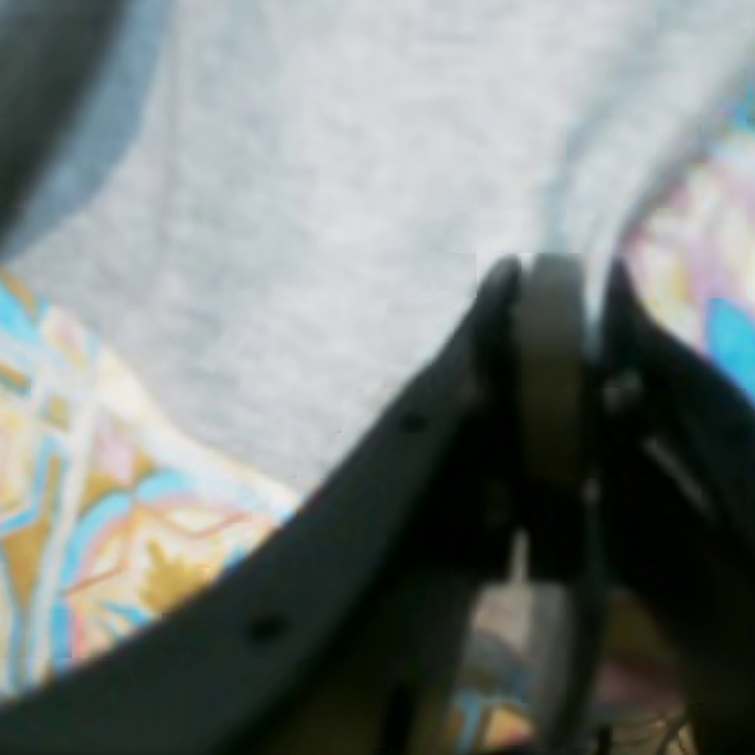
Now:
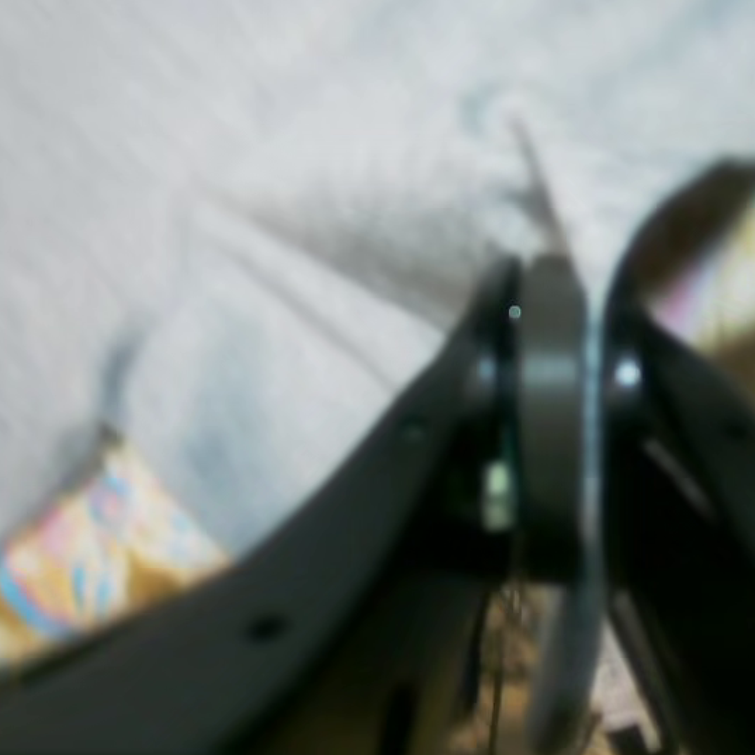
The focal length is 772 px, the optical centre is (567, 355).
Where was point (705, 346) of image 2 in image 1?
out of view
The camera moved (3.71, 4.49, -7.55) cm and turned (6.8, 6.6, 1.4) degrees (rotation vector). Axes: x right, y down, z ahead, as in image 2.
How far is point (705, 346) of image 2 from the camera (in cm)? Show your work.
Same point in image 1: out of view, so can't triangulate
Depth by eye ≈ 17.8 cm
